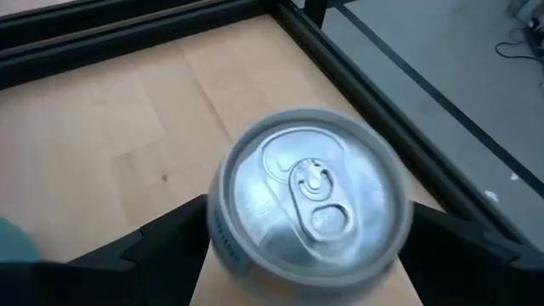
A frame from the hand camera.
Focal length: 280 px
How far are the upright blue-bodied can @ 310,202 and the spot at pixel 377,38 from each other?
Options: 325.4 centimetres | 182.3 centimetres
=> 182.3 centimetres
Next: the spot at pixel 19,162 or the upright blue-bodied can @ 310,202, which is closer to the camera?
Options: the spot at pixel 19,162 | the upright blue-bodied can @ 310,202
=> the upright blue-bodied can @ 310,202
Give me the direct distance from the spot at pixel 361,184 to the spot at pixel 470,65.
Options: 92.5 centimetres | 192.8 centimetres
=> 192.8 centimetres
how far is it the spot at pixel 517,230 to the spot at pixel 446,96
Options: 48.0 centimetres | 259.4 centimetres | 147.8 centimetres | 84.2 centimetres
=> 147.8 centimetres
